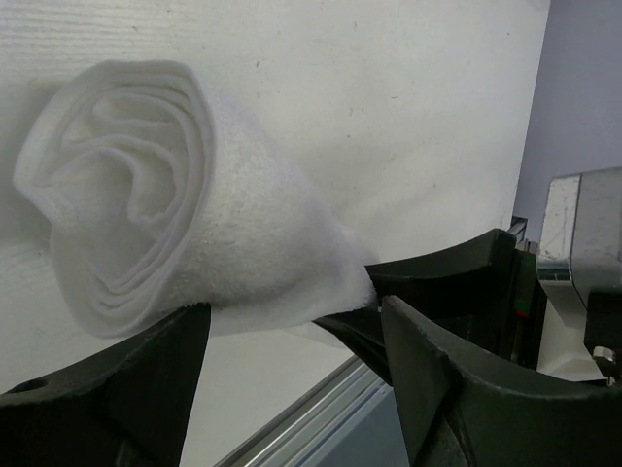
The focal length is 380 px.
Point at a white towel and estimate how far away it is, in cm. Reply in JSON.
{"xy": [176, 208], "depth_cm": 12.0}
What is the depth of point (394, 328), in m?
0.128
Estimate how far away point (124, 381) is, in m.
0.080
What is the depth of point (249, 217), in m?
0.121
